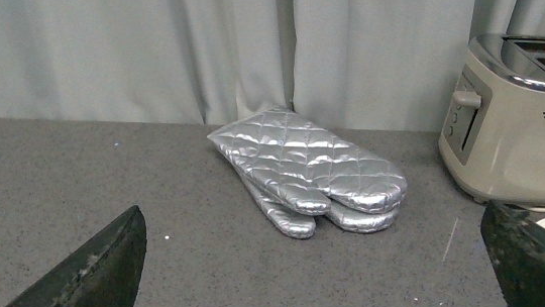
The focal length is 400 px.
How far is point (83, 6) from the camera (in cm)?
59.3
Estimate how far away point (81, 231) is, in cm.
47.5
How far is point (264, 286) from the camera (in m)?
0.420
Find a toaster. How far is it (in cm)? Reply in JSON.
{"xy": [517, 140], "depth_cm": 47.0}
